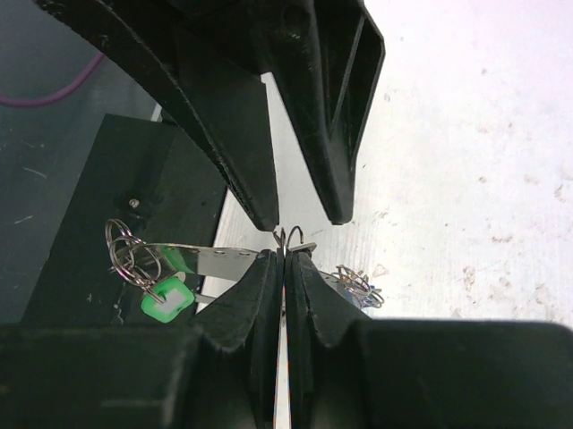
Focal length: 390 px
Q: how far away is the spot at pixel (264, 21) from the camera in this shot
Use a full sentence.
A: The camera is separated from the spot at pixel (264, 21) by 11.6 cm.
Q: From this vantage point, how far off is the spot at pixel (283, 155)? Use a full sentence.
A: From where the picture was taken, the spot at pixel (283, 155) is about 37.5 cm away.
Q: dist the spot at pixel (283, 155) to the spot at pixel (141, 229)? Use a full sentence.
A: Measured in 3D, the distance from the spot at pixel (283, 155) to the spot at pixel (141, 229) is 14.6 cm.
Q: What's the camera depth reading for the spot at pixel (499, 168)? Use a full sentence.
A: From where the picture was taken, the spot at pixel (499, 168) is about 38.1 cm away.
Q: Estimate the distance from the camera to the spot at pixel (39, 83). Use a full sentence.
A: The spot at pixel (39, 83) has a depth from the camera of 39.3 cm.
Q: What depth does the camera see the spot at pixel (141, 229) at? Use a full sentence.
A: From the viewpoint of this photo, the spot at pixel (141, 229) is 34.1 cm away.
Q: Give the depth of the spot at pixel (428, 194) relative to the camera. Use a full sentence.
A: The z-distance from the camera to the spot at pixel (428, 194) is 36.7 cm.
Q: For this image, determine the depth of the spot at pixel (311, 331). Use a full sentence.
A: The spot at pixel (311, 331) appears at a camera distance of 7.6 cm.
